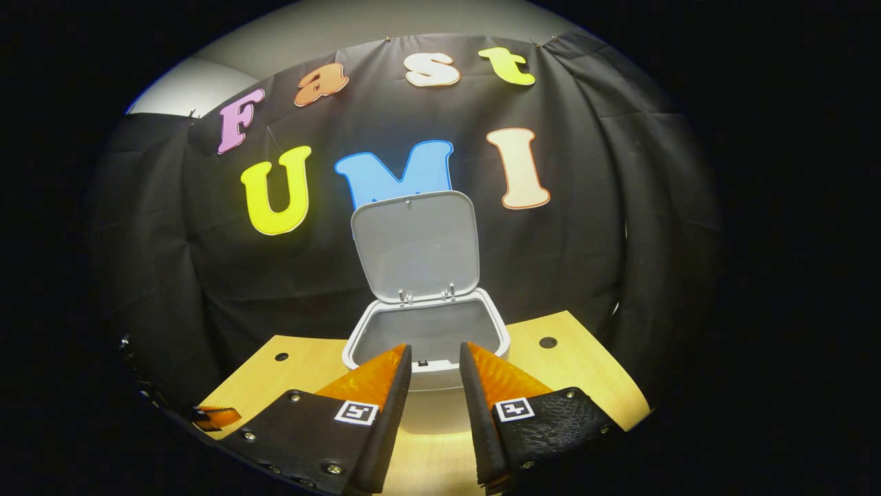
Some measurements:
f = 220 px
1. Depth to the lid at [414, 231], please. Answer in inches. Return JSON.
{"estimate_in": 13.2}
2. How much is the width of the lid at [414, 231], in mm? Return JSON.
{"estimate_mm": 194}
